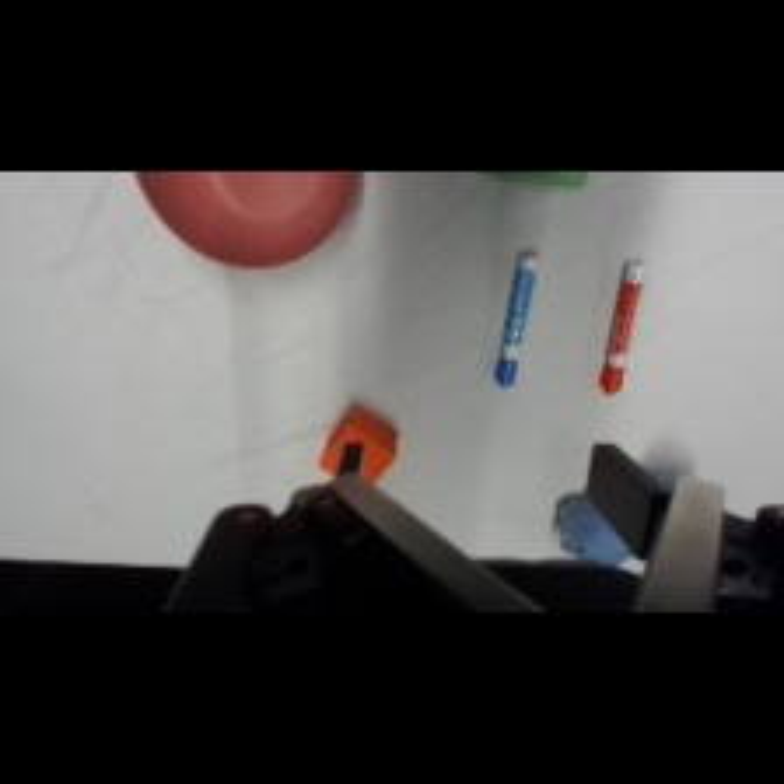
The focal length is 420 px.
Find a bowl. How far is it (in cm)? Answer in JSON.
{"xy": [250, 215], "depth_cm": 37.1}
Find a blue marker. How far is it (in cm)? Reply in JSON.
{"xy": [516, 316], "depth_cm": 38.9}
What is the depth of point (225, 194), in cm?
36.7
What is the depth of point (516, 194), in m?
0.370
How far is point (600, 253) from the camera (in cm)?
38.5
